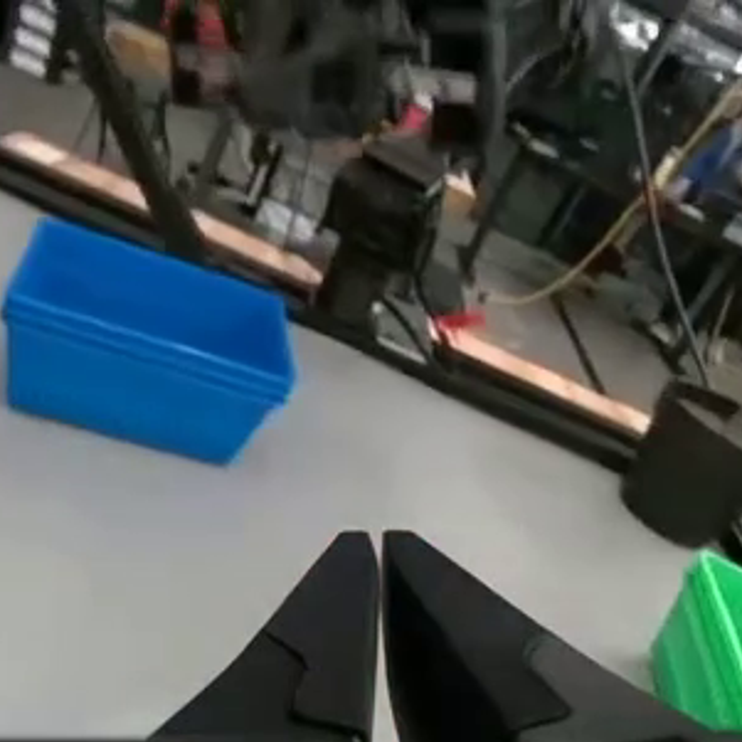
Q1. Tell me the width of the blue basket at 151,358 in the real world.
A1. 14.6 cm

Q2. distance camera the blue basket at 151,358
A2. 40.8 cm

